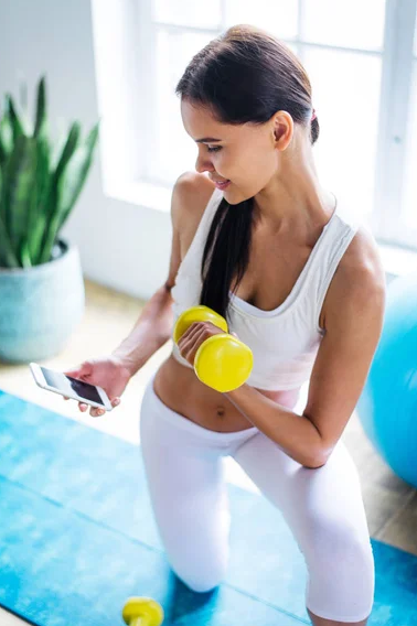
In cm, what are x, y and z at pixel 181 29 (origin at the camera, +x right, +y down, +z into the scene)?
(-10, -104, 317)

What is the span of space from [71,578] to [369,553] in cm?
83

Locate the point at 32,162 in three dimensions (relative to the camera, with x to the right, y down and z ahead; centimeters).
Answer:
(-56, -48, 276)

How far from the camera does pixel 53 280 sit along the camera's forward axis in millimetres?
3018

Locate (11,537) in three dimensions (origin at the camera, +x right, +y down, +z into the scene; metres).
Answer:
(-0.53, 0.60, 2.31)

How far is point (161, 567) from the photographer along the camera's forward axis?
221cm

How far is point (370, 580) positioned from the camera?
171 cm

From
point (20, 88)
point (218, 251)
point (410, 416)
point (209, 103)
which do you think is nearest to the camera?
point (209, 103)

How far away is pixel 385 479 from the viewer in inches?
98.8

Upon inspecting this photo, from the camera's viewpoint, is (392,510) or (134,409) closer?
(392,510)

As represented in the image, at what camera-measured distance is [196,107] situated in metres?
1.54

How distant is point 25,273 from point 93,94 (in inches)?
31.7

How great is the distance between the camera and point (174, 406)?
1.98m

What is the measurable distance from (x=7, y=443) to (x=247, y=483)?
0.77 metres

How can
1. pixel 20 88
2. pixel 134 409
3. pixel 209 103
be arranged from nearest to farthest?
pixel 209 103 < pixel 134 409 < pixel 20 88

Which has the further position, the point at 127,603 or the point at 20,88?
the point at 20,88

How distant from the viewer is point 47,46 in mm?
3372

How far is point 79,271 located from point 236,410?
138 cm

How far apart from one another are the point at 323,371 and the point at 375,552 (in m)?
0.79

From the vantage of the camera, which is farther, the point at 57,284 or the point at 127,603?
the point at 57,284

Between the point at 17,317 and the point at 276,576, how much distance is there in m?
1.36

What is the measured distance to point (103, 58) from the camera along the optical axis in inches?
127

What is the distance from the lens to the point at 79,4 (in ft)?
10.3
